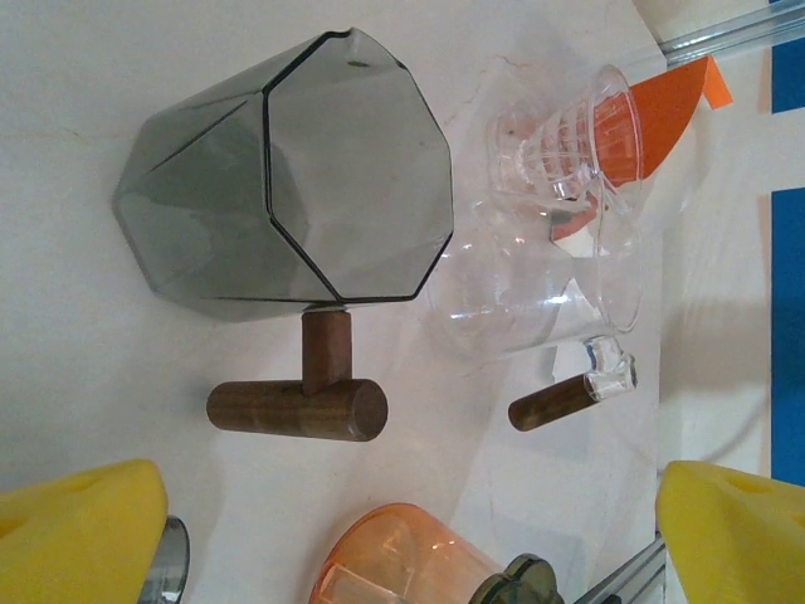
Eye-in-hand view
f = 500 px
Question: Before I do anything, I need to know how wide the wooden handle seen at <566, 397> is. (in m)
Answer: 0.021 m

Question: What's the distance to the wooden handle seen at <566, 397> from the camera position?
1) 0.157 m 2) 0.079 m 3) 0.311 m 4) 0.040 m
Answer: 3

